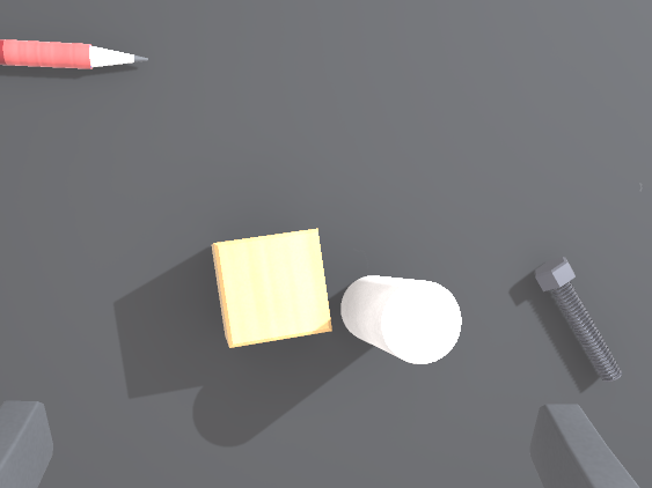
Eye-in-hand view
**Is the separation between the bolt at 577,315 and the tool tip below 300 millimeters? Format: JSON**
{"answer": true}

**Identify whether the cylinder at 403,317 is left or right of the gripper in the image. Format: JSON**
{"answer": "right"}

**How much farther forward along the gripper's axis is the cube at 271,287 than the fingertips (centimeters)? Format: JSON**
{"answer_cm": 8}

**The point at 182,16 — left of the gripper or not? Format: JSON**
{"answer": true}

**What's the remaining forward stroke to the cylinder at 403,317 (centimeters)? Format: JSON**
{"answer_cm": 7}

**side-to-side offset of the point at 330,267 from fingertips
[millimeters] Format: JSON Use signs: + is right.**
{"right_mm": 13}

